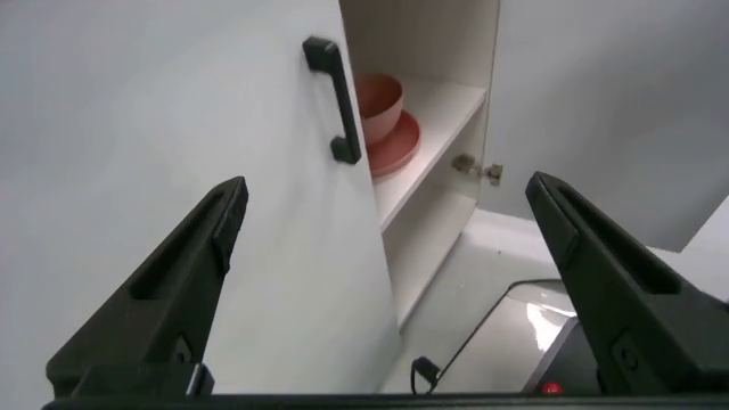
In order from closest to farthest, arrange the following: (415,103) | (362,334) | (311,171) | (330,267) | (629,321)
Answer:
(629,321)
(311,171)
(330,267)
(362,334)
(415,103)

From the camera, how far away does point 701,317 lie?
0.075 m

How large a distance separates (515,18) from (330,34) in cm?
41.4

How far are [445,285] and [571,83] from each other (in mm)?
468

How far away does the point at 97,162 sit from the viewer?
0.490 ft

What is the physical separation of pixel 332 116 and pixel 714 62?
0.540m

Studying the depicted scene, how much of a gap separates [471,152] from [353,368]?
18.62 inches

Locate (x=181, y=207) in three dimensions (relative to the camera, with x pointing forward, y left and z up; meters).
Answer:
(0.188, 0.092, 0.002)

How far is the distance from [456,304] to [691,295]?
2.449 ft

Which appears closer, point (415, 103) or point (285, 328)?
point (285, 328)

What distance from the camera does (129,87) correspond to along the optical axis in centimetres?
15.0

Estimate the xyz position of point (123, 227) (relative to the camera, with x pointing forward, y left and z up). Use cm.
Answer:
(16.6, 10.8, -0.7)

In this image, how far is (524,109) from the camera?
24.75 inches

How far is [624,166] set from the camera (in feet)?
2.059

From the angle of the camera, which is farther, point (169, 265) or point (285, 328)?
point (285, 328)

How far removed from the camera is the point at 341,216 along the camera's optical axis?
329 mm

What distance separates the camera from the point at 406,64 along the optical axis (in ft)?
2.257

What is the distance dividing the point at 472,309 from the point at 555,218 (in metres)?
0.718

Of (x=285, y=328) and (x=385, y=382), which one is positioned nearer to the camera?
(x=285, y=328)

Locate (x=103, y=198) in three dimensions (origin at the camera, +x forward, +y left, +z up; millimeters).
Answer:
(155, 109, 5)

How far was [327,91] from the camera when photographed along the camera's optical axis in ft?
0.876

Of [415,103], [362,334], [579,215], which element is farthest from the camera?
[415,103]

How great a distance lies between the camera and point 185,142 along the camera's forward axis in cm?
17.9
